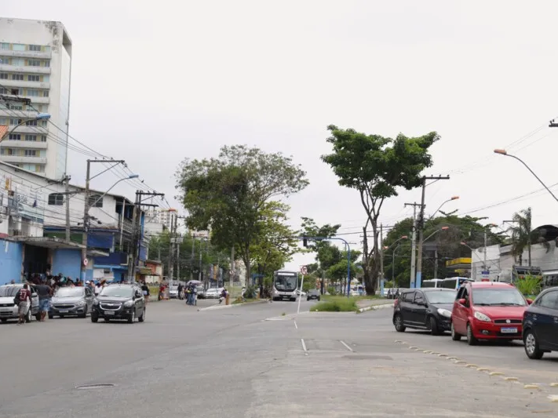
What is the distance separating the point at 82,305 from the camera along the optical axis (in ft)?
117

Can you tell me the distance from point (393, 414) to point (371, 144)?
1883 inches

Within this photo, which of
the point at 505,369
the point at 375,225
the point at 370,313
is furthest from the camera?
the point at 375,225

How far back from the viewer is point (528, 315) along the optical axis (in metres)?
16.5

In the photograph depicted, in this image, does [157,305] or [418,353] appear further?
[157,305]

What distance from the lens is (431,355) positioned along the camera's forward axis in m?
16.4

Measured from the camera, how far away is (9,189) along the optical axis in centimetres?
4769

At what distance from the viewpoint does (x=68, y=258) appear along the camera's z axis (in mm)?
58521

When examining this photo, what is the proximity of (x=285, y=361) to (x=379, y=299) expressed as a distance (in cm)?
4296

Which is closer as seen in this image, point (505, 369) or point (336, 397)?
point (336, 397)

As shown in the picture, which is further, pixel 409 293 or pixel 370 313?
pixel 370 313

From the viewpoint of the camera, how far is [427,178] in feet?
184

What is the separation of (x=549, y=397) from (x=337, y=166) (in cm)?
4637

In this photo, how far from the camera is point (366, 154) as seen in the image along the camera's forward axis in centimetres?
5472

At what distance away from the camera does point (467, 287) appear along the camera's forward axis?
21.4m

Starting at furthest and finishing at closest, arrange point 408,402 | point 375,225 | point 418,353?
point 375,225 → point 418,353 → point 408,402

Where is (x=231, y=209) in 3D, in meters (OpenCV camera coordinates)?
(-3.94, 0.00, 63.17)

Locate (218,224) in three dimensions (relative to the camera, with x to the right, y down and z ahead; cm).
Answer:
(-510, 133, 6375)

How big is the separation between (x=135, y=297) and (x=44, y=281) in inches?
468

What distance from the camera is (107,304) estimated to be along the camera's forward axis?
30.9m

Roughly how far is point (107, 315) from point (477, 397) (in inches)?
928

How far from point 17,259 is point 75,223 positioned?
108ft

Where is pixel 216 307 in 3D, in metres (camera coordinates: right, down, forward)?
(-4.48, 7.05, 53.80)
